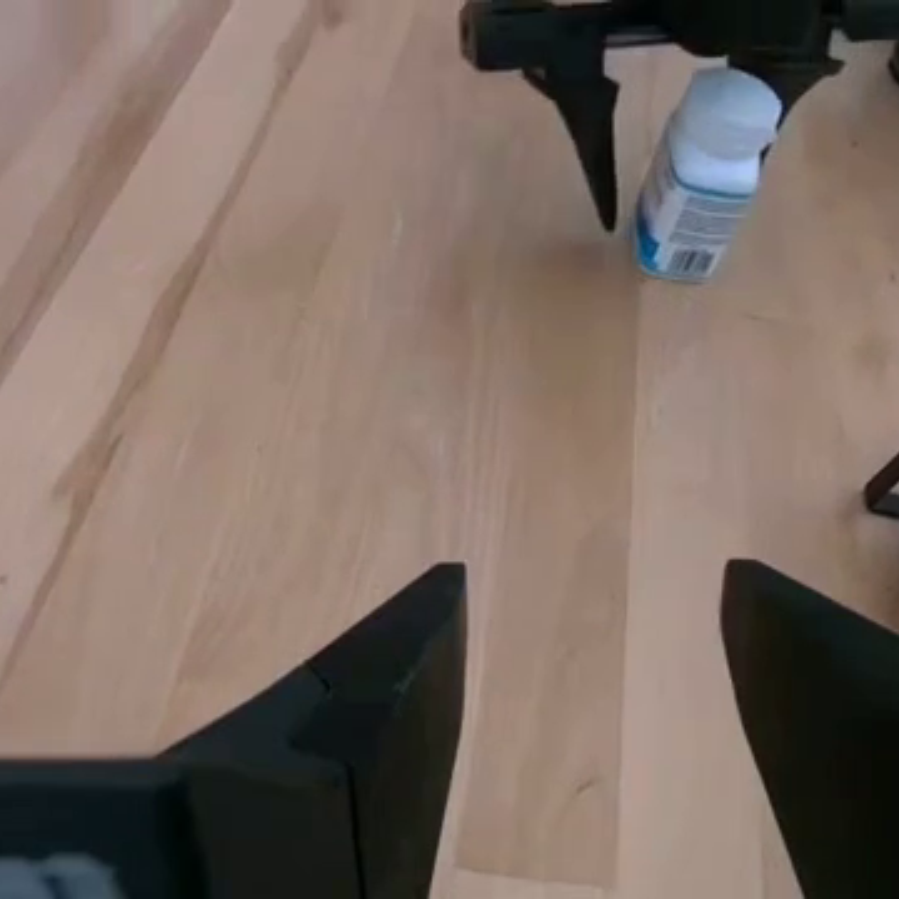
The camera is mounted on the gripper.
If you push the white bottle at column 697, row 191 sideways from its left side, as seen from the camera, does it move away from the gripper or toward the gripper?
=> Away from the gripper.
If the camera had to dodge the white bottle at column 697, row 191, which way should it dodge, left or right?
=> Left.
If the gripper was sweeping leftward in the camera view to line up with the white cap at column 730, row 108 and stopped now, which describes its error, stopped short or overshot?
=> Overshot.
